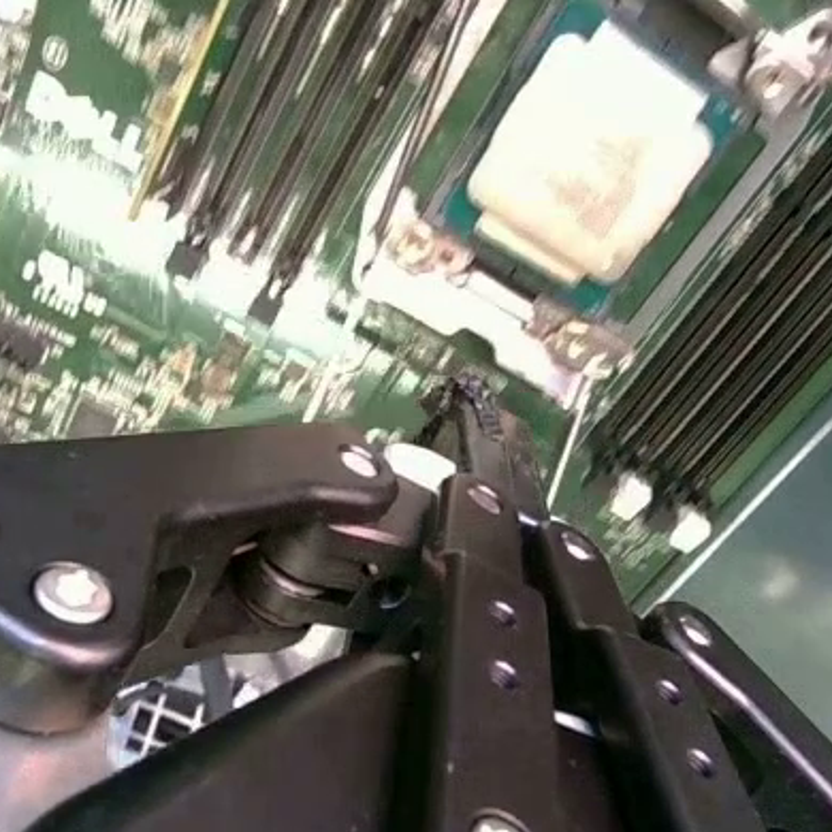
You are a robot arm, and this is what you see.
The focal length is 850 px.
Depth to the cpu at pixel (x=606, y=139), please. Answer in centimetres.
18.3 cm
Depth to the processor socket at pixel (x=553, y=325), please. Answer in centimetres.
20.8 cm
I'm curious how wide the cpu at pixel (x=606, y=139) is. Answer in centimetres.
4.3 cm
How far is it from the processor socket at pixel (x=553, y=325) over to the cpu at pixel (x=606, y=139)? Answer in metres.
0.044 m
